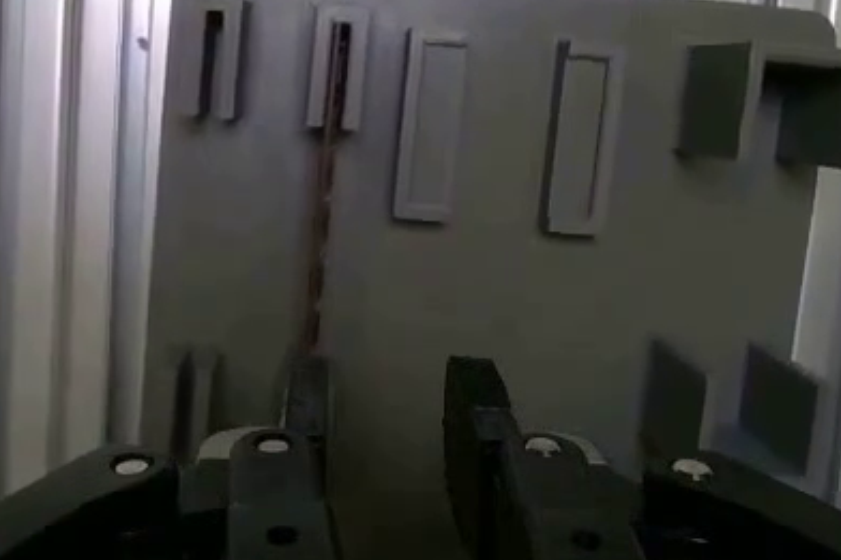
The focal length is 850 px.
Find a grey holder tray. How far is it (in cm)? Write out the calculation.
Pixel: (573, 170)
Edge pixels: (154, 261), (793, 323)
Apparent size = sqrt((793 - 154)^2 + (323 - 261)^2) = 642 px
True size ≈ 20.4 cm
Depth = focal length * true size / apparent size = 850 * 20.4 / 642 = 27.0 cm
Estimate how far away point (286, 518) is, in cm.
9.2
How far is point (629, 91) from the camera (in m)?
0.261
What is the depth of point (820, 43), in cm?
26.3
